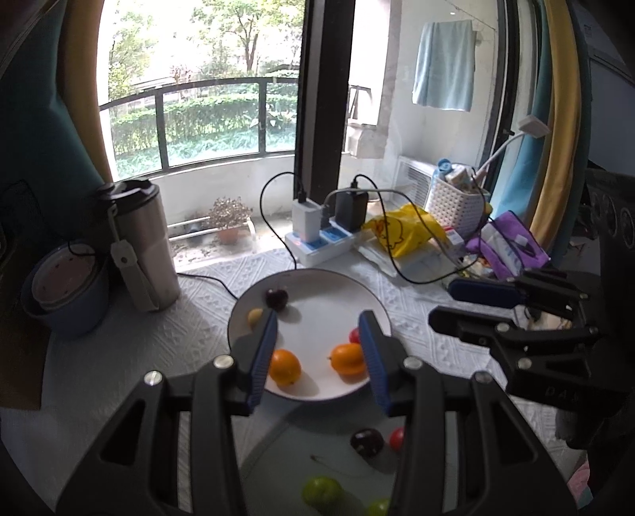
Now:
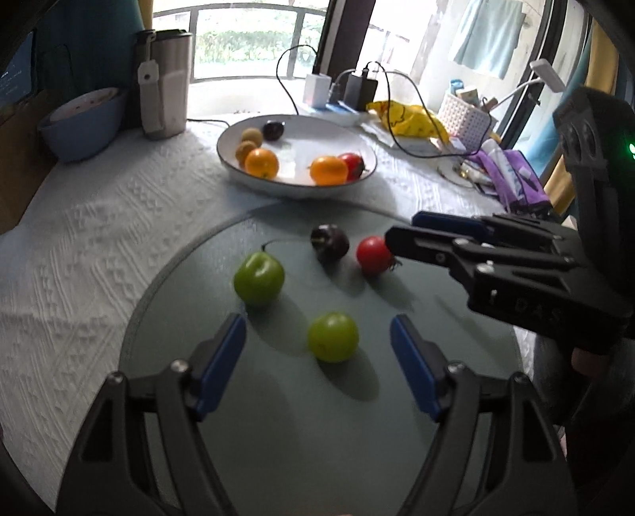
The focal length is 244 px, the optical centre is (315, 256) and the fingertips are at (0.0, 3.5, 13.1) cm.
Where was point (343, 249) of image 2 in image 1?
[379, 446]
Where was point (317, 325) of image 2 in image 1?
[372, 508]
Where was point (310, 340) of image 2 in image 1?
out of view
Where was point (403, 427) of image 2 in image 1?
out of view
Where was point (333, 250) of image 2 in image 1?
[372, 453]
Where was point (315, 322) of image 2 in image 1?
[370, 506]
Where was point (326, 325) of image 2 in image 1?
[379, 508]
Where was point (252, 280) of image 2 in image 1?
[322, 500]
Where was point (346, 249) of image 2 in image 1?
[381, 445]
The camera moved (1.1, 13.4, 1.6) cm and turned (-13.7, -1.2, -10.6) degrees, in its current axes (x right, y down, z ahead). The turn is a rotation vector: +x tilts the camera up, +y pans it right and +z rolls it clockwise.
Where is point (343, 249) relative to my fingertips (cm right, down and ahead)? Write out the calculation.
Same point in image 1: (379, 446)
Lens distortion: too large to triangulate
Estimated depth ≈ 17.2 cm
Right of the camera = (x − centre x) × depth / focal length = (343 − 315) × 17.2 / 244 = 2.0 cm
Down from the camera = (y − centre y) × depth / focal length = (249 − 256) × 17.2 / 244 = -0.5 cm
Offset = (right, down, depth) − fingertips = (2.0, -0.5, 17.2) − (0.0, 3.5, 13.1) = (2.0, -4.0, 4.1) cm
Would the fingertips close on that exact spot? no
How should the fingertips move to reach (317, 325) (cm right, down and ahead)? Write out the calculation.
Same point in image 1: (372, 508)
Lens distortion: too large to triangulate
Estimated depth ≈ 12.9 cm
Right of the camera ≈ 0.1 cm
Down from the camera ≈ 3.8 cm
Offset = (right, down, depth) − fingertips = (0.1, 3.8, 12.9) − (0.0, 3.5, 13.1) = (0.1, 0.3, -0.2) cm
Would the fingertips close on that exact spot? yes
